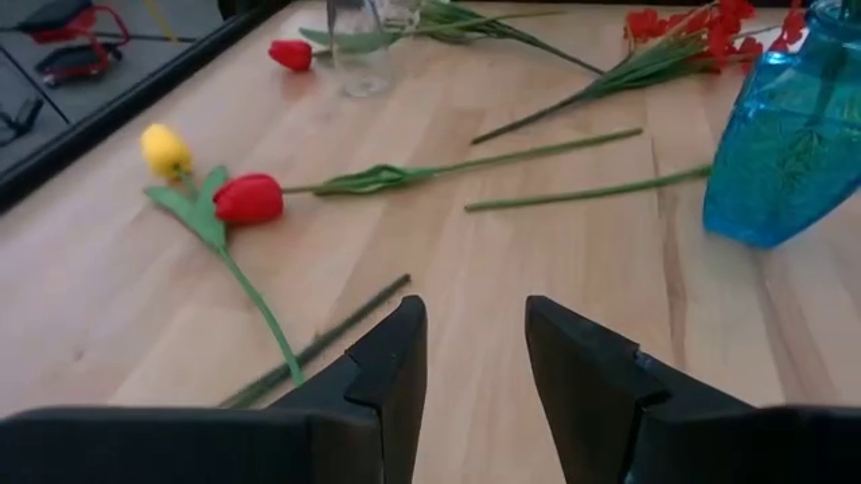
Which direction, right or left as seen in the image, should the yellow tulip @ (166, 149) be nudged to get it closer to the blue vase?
right
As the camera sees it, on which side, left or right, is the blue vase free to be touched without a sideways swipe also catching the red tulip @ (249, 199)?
right
